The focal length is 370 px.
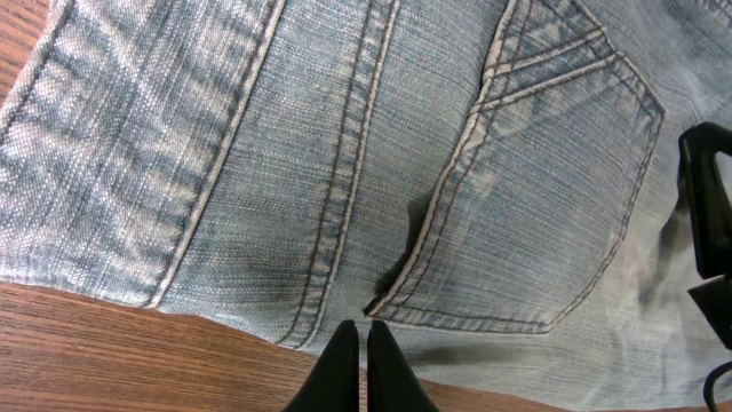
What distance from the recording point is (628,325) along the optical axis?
0.779ft

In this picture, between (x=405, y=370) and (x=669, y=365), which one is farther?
(x=669, y=365)

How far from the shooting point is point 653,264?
231mm

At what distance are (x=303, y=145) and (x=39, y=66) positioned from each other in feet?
0.186

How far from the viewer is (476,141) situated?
12.9 centimetres

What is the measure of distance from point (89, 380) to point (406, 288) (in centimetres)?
11.6

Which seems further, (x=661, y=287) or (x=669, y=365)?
(x=669, y=365)

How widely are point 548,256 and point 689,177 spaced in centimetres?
10.9

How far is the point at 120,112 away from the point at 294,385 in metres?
0.129

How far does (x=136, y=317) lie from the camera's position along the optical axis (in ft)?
0.424

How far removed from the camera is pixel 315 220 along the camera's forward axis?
0.109 metres

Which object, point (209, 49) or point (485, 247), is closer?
point (209, 49)

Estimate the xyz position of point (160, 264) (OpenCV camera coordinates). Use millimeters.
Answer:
(-50, 14, 89)

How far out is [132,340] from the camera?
0.429 feet

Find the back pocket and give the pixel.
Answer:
(538,218)

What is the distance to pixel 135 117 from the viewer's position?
0.081 m

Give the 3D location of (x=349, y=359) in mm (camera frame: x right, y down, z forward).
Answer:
(-3, 29, 71)

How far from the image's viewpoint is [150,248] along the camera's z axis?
87 millimetres
